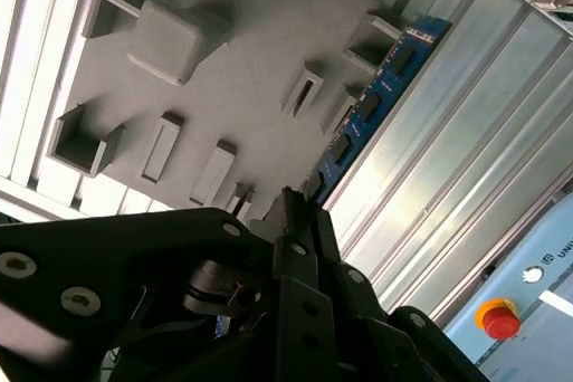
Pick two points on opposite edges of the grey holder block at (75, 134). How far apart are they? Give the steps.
Physical size ≈ 4.6 cm
Endpoints: (55, 124), (113, 155)
Size in the image = √((113 − 55)² + (155 − 124)²) = 66 px
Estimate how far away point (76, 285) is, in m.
0.078
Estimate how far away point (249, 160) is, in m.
0.364
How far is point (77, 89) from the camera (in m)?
0.339
